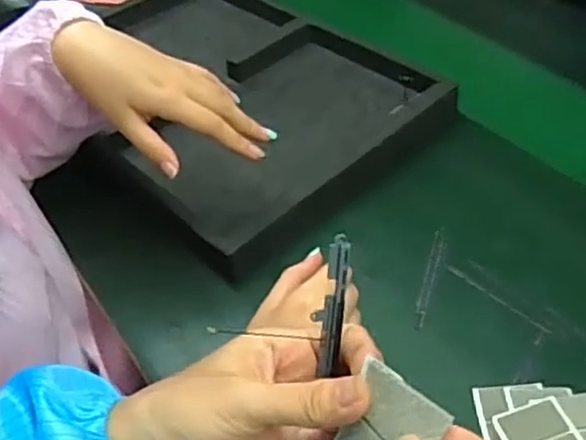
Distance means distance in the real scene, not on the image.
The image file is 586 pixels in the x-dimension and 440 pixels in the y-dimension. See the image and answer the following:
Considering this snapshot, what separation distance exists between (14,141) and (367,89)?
1.142 feet

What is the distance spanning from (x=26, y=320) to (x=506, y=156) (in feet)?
1.423

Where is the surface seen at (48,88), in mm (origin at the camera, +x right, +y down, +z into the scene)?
(-180, -97, 505)

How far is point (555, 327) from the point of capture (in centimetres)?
49.7

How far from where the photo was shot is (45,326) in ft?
1.500

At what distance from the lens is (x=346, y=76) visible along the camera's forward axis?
0.736 m

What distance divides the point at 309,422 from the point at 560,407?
22.8 centimetres

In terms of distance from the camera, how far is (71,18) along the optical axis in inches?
19.98

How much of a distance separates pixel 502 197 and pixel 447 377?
189 mm

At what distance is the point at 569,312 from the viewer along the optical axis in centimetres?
50.4

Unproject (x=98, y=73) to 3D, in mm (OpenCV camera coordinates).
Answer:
(-138, -105, 488)

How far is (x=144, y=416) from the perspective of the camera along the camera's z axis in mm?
288

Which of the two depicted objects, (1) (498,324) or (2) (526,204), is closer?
(1) (498,324)

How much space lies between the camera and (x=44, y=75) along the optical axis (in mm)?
500

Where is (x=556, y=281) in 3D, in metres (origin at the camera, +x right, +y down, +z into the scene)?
(0.202, 0.047, 0.522)

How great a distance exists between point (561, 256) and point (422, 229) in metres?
0.113

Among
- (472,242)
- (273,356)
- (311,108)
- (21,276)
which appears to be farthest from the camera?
(311,108)

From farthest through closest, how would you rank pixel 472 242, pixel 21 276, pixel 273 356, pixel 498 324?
pixel 472 242 → pixel 498 324 → pixel 21 276 → pixel 273 356

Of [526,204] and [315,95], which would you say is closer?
[526,204]

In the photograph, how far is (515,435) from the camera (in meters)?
0.421

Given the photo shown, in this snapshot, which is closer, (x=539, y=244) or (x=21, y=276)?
(x=21, y=276)

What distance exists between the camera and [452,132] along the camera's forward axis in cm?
66.7

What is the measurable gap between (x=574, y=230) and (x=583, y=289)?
57 mm
